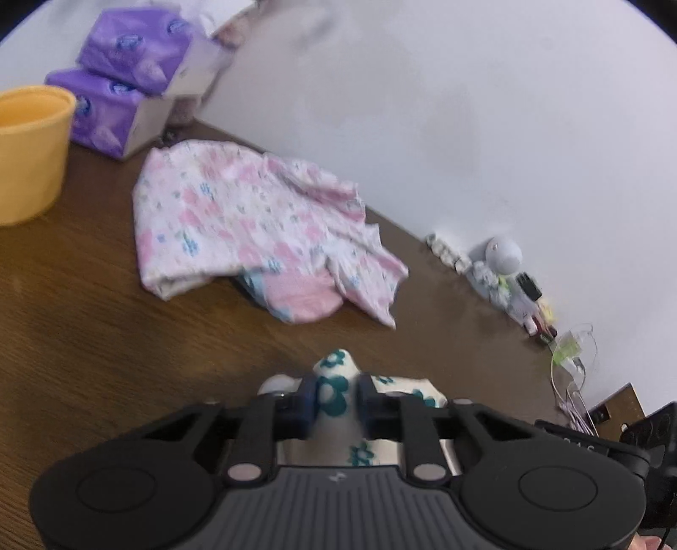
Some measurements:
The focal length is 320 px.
Depth of the brown wooden table seen at column 84, row 330 from the viewer? Reply in plain English.
From the lens, the brown wooden table seen at column 84, row 330 is about 13.7 centimeters away.
which is deeper the surface at column 191, row 230 or the crumpled pink floral garment seen at column 237, row 224
Reply in plain English.
Of the two, the surface at column 191, row 230 and the crumpled pink floral garment seen at column 237, row 224, the farther is the crumpled pink floral garment seen at column 237, row 224.
I'm trying to figure out if the surface at column 169, row 69 or the surface at column 171, row 408 is closer to the camera. Which? Reply in plain English.
Of the surface at column 169, row 69 and the surface at column 171, row 408, the lower depth value goes to the surface at column 171, row 408.
How far is the surface at column 140, row 383 from where the picture was taken? Reply in plain English.
The surface at column 140, row 383 sits 14.3 centimeters from the camera.
How far is it from the brown wooden table seen at column 84, row 330 over to the crumpled pink floral garment seen at column 237, row 224? Reply in plain English.
The distance from the brown wooden table seen at column 84, row 330 to the crumpled pink floral garment seen at column 237, row 224 is 13.7 centimeters.
between the surface at column 393, row 318 and the surface at column 458, row 432 which is further from camera
Reply in plain English.
As for the surface at column 393, row 318 and the surface at column 458, row 432, the farther away is the surface at column 393, row 318.
So how far away from us is the surface at column 295, row 117 in this picture? Reply in plain English.
The scene depth at the surface at column 295, row 117 is 43.7 centimeters.
